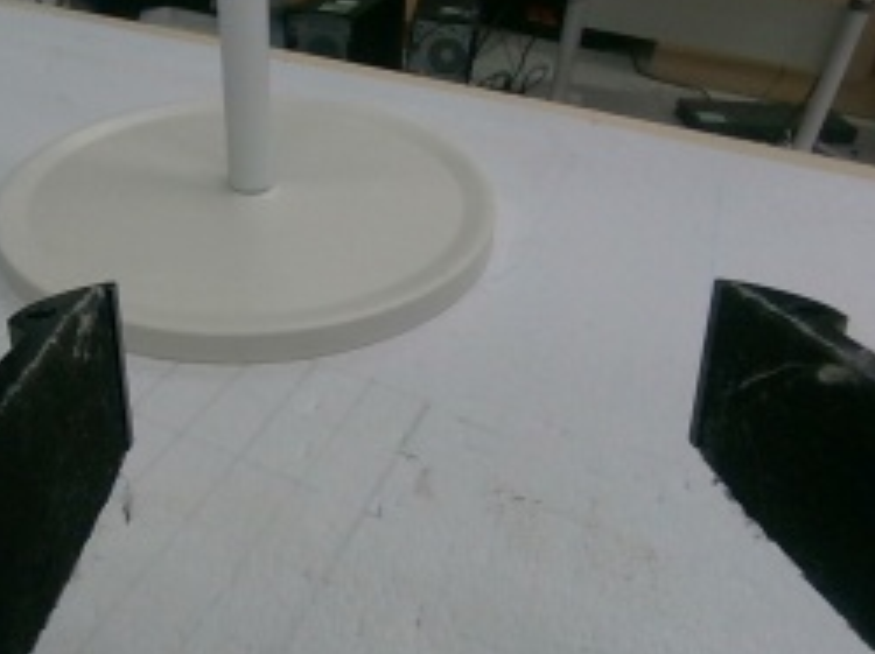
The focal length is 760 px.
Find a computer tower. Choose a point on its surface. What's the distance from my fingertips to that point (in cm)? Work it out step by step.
Where the fingertips would meet: at (392, 340), depth ≈ 11.2 cm
Computer tower: at (442, 26), depth ≈ 176.1 cm
Ahead = object depth - fingertip depth = 176.1 - 11.2 = 164.9 cm
Right of the fingertips ≈ 24.7 cm
Down from the fingertips ≈ -63.2 cm
Straight-line distance = sqrt(ahead^2 + right^2 + down^2) = sqrt(164.9^2 + 24.7^2 + (-63.2)^2) = 178.3 cm
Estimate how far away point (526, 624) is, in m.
0.176
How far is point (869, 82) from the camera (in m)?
2.228
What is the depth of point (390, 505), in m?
0.204
